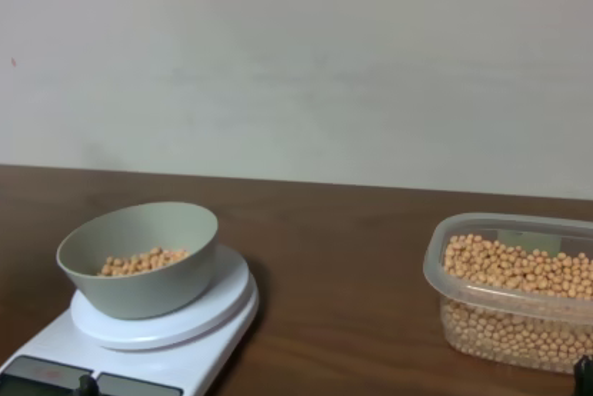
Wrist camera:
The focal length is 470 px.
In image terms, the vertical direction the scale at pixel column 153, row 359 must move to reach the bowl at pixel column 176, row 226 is up.
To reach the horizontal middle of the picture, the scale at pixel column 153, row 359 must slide right.
